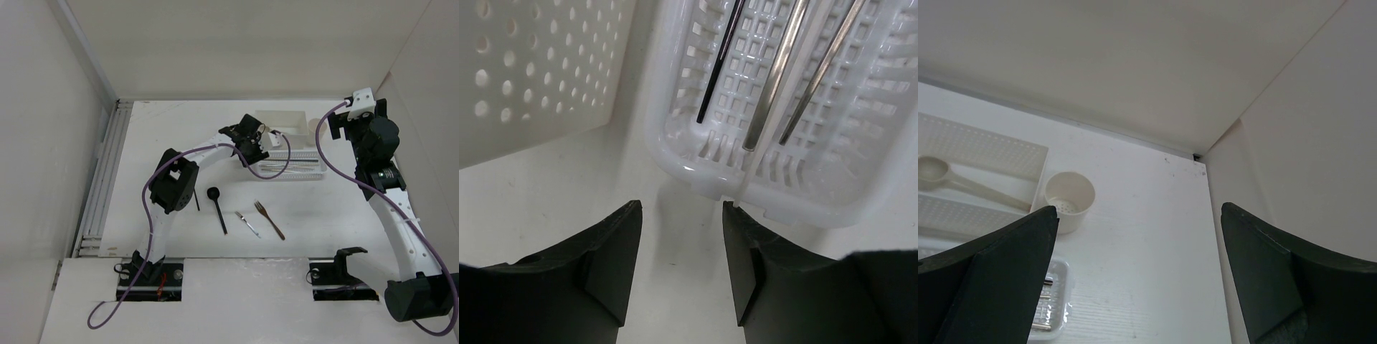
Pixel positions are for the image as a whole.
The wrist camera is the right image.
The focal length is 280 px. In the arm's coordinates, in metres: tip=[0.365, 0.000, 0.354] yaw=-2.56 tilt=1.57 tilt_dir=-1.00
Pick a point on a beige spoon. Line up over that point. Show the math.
Beige spoon: pixel (934, 171)
Going straight down, the gripper lands at: (1051, 330)
Offset right in the picture: about -0.214 m
Offset up in the picture: about 0.193 m
Picture right, in the arm's axes = (cos(yaw), sin(yaw)) = (cos(-2.56), sin(-2.56)) = (-0.836, -0.549)
Picture up, in the arm's axes = (-sin(yaw), cos(yaw)) = (0.549, -0.836)
Move = offset right * picture right + offset up * picture up = -0.214 * (-0.836, -0.549) + 0.193 * (0.549, -0.836) = (0.285, -0.044) m
Goal = tip + move = (0.365, 0.000) + (0.285, -0.044) = (0.650, -0.044) m
Distance to move = sqrt(0.285^2 + (-0.044)^2) = 0.288 m
Already lined up (within 0.02 m)? 0.288 >= 0.02, so no
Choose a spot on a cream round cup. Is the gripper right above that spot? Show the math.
Cream round cup: pixel (1069, 201)
Going straight down, the gripper lands at: (1051, 330)
Offset right in the picture: about -0.010 m (measured parallel to the ground, though from here the point appears right of the landing spot)
Offset up in the picture: about 0.194 m
Picture right, in the arm's axes = (cos(yaw), sin(yaw)) = (cos(-2.56), sin(-2.56)) = (-0.836, -0.549)
Picture up, in the arm's axes = (-sin(yaw), cos(yaw)) = (0.549, -0.836)
Move = offset right * picture right + offset up * picture up = -0.010 * (-0.836, -0.549) + 0.194 * (0.549, -0.836) = (0.115, -0.157) m
Goal = tip + move = (0.365, 0.000) + (0.115, -0.157) = (0.480, -0.157) m
Distance to move = sqrt(0.115^2 + (-0.157)^2) = 0.195 m
Lined up (within 0.02 m)? 0.195 >= 0.02, so no
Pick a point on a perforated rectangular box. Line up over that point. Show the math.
Perforated rectangular box: pixel (986, 147)
Going straight down, the gripper lands at: (1051, 330)
Offset right in the picture: about -0.152 m
Offset up in the picture: about 0.227 m
Picture right, in the arm's axes = (cos(yaw), sin(yaw)) = (cos(-2.56), sin(-2.56)) = (-0.836, -0.549)
Picture up, in the arm's axes = (-sin(yaw), cos(yaw)) = (0.549, -0.836)
Move = offset right * picture right + offset up * picture up = -0.152 * (-0.836, -0.549) + 0.227 * (0.549, -0.836) = (0.252, -0.106) m
Goal = tip + move = (0.365, 0.000) + (0.252, -0.106) = (0.617, -0.106) m
Distance to move = sqrt(0.252^2 + (-0.106)^2) = 0.273 m
Already lined up (within 0.02 m)? 0.273 >= 0.02, so no
